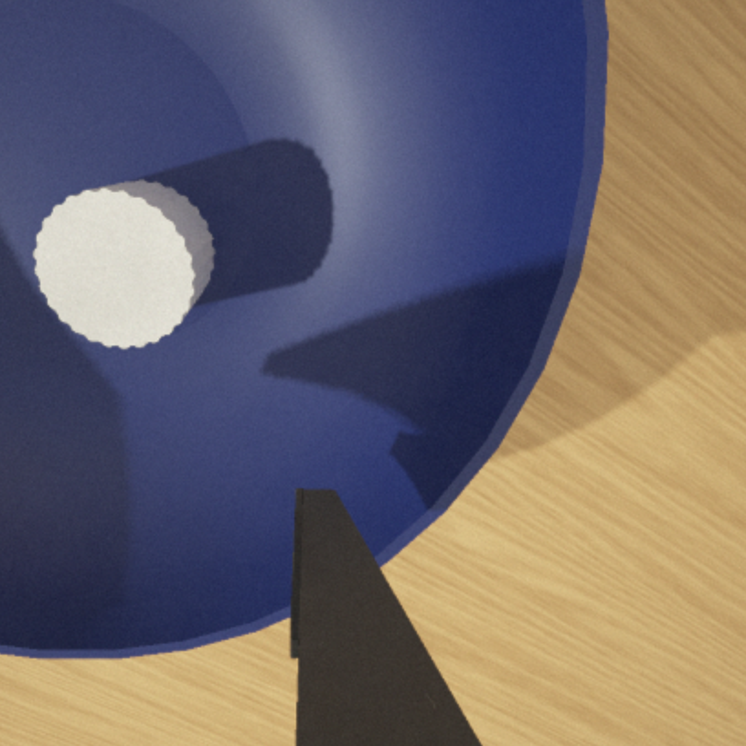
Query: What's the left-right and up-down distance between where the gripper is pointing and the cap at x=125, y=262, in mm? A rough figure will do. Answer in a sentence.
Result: Move the gripper 5 mm to the left and 45 mm up.
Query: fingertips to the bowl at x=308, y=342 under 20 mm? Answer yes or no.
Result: no
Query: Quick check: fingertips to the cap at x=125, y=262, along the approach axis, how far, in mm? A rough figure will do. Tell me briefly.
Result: 21 mm or so.
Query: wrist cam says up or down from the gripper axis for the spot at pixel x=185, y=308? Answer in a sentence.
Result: Move the hand up.
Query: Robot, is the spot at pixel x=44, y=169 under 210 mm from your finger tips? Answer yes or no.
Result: yes
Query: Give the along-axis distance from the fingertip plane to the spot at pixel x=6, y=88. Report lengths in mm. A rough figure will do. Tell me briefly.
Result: 48 mm forward.
